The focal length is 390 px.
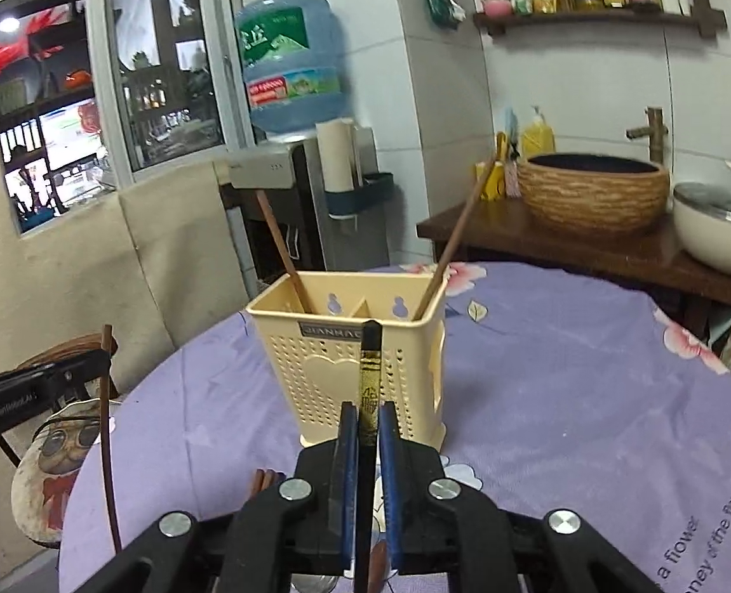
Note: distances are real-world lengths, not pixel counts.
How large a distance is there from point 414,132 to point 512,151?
364 millimetres

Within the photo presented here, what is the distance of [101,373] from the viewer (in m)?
0.205

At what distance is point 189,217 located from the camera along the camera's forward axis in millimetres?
1046

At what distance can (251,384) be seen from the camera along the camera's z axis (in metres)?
0.462

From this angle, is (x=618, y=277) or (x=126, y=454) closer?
(x=126, y=454)

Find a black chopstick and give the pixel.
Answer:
(366, 474)

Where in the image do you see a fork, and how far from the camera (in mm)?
(312,588), 222 mm

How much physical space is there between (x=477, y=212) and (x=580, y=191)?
347 mm

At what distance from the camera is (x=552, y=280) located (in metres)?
0.582

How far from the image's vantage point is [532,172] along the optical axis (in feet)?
2.492

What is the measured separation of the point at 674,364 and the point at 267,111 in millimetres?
1017

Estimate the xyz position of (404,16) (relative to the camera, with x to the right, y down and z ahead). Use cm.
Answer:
(9.7, -70.8, 79.7)

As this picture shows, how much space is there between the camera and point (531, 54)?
95.6 cm

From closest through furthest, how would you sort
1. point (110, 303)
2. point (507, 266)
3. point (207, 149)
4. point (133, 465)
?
point (133, 465), point (507, 266), point (110, 303), point (207, 149)

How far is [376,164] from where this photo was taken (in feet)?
3.508

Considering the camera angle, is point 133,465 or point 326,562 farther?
point 133,465

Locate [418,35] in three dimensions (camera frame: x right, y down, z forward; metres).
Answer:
(0.138, -0.682, 0.848)

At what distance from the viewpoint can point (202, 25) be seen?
0.963 m

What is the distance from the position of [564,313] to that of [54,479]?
2.788 feet
